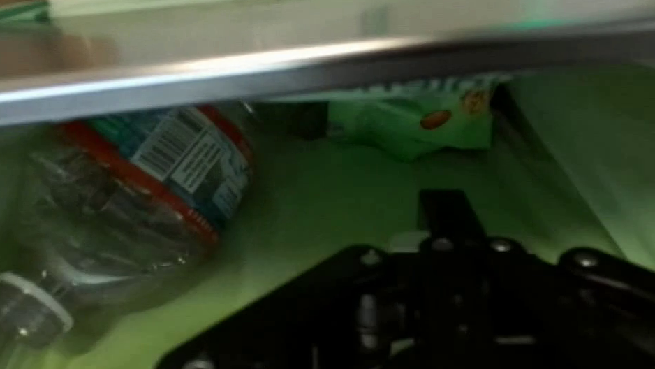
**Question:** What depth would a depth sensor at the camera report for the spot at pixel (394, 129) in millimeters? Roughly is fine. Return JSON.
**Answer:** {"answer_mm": 247}

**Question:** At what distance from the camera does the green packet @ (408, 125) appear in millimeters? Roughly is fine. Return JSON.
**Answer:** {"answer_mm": 242}

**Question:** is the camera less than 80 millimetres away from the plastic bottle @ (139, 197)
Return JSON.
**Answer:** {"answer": false}

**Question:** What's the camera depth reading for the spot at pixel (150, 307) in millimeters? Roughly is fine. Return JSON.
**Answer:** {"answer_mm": 185}

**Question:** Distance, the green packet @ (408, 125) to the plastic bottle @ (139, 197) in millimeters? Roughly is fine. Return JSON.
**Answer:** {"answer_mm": 124}

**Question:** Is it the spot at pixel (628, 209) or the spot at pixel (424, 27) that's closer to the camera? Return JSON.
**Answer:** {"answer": "spot at pixel (424, 27)"}

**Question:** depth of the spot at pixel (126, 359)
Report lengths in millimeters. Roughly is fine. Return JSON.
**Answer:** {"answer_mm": 169}

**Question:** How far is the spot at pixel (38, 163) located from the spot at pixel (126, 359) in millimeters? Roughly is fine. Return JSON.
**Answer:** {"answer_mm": 71}

